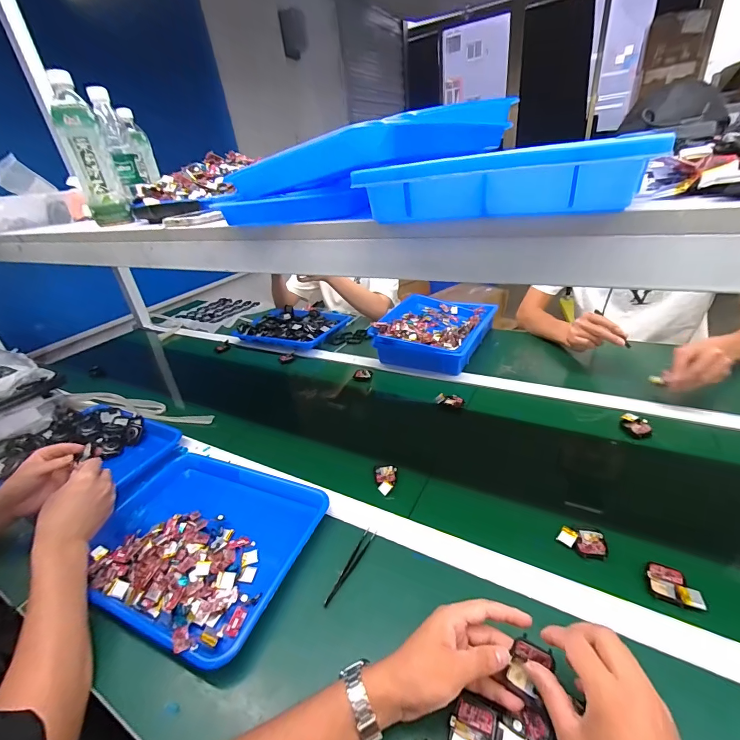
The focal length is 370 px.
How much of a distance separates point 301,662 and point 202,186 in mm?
682

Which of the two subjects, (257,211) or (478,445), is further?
(478,445)

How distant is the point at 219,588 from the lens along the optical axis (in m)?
0.461

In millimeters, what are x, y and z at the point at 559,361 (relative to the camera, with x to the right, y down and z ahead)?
(470, -21, 911)

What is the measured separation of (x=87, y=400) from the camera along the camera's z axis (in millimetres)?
957

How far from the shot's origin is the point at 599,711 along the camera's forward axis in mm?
262

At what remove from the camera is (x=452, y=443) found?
1.358m

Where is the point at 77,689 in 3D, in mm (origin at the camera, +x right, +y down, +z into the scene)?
(-313, 342, 393)

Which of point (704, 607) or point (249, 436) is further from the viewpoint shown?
point (249, 436)

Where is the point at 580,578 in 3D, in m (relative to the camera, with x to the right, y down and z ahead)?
(0.262, 0.259, 0.457)

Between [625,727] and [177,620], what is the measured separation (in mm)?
445

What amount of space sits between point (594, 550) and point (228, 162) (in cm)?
84.0

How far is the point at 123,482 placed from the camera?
2.117ft

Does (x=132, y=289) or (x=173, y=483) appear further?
(x=132, y=289)

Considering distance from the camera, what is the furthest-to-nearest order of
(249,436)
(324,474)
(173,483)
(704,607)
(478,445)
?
(478,445) > (324,474) > (249,436) > (173,483) > (704,607)

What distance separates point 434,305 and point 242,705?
0.959 m

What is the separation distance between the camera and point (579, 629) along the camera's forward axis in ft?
1.034

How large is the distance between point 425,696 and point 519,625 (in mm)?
108

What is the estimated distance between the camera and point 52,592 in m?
0.421

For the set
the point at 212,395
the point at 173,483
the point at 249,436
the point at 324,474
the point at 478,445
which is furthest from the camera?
the point at 212,395

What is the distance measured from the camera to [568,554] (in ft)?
1.554

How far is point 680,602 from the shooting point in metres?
0.403

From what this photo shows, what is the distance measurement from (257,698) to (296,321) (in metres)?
0.956
